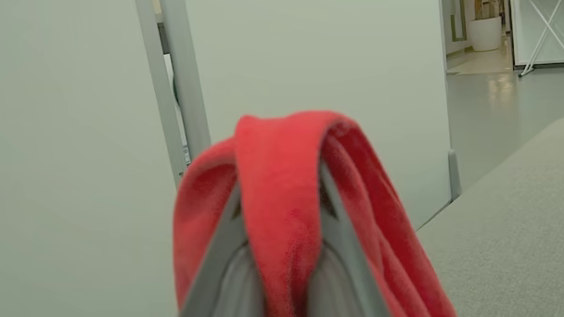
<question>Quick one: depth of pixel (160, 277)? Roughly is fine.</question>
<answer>679 millimeters</answer>
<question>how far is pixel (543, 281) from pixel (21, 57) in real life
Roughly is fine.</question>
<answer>644 millimeters</answer>
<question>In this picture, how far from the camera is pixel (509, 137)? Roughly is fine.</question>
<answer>2259 millimeters</answer>
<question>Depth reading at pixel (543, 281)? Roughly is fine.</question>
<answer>515 millimeters</answer>
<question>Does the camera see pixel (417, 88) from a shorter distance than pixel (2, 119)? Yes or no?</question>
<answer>No</answer>
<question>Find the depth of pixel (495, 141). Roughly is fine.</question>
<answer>2237 millimeters</answer>
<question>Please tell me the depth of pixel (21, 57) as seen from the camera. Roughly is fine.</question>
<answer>512 millimeters</answer>
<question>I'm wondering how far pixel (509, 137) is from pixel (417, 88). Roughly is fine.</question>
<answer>1286 millimeters</answer>
